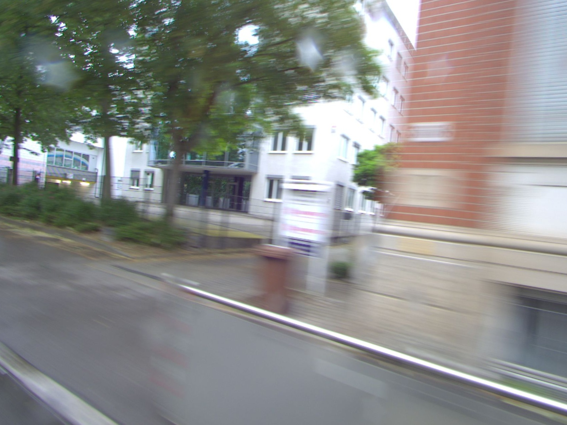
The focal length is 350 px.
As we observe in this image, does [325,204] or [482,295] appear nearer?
[482,295]

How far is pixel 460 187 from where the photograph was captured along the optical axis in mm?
3367

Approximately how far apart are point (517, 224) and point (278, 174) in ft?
70.1

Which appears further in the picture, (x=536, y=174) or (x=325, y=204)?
(x=325, y=204)

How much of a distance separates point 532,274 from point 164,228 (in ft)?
25.8

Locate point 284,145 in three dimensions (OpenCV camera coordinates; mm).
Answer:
(91, -5029, 27343)

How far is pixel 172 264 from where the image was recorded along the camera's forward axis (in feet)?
26.0

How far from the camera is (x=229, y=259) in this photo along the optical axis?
9.50 m

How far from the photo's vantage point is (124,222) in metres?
9.73

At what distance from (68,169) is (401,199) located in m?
50.2

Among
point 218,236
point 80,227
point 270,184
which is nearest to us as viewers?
point 80,227

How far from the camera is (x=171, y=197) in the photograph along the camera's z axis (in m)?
9.11

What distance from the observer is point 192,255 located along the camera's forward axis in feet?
29.9

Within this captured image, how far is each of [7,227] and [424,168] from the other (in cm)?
1196

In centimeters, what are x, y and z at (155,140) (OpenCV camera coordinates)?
(-349, -190, 980)

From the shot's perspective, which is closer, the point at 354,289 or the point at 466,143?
the point at 466,143

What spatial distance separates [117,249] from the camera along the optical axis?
820cm

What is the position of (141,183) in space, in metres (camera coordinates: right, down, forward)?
(-13.04, -2.53, 32.90)

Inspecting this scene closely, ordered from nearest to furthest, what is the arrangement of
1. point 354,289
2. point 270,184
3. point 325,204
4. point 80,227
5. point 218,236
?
point 325,204
point 354,289
point 80,227
point 218,236
point 270,184

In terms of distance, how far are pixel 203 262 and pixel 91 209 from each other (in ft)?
14.4

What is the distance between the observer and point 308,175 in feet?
75.3

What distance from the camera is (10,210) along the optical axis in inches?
474

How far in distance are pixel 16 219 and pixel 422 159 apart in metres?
12.8
